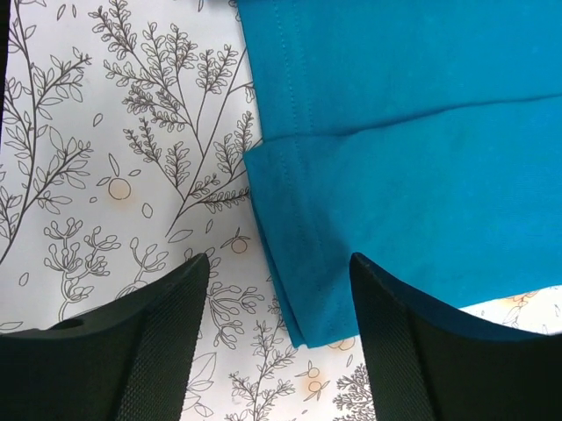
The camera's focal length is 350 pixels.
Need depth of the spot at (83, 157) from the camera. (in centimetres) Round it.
14cm.
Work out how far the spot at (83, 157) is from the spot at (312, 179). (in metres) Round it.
About 0.09m.
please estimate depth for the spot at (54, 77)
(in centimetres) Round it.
About 13cm from the camera.
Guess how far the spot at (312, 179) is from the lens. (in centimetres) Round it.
Looks like 14cm.
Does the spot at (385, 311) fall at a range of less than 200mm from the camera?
Yes.
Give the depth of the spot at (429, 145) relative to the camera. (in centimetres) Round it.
It's 14cm away.
